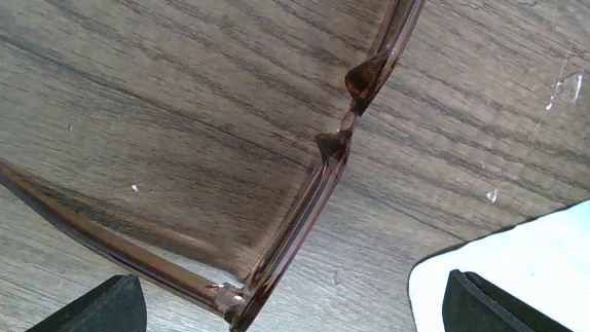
> Work out how far left or right the smaller light blue cloth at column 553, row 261 is from the claw. I need it in centimetres.
right 11.7 cm
> Forward gap along the tool axis between gripper tips and the smaller light blue cloth? I need it in centimetres.
about 7.0 cm
